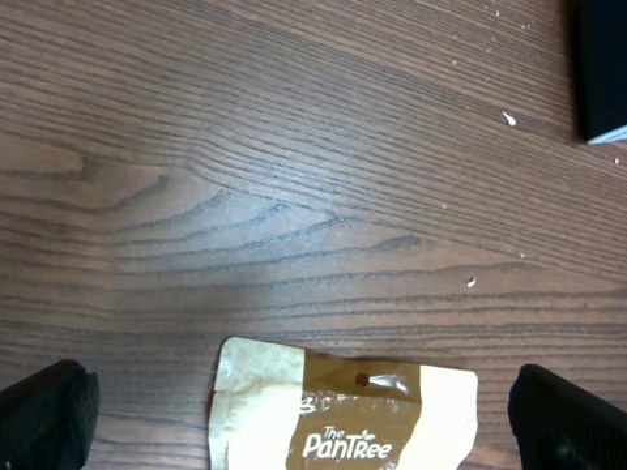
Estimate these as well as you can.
depth order pixel 286,132 vs pixel 604,234 - farther ... pixel 604,234
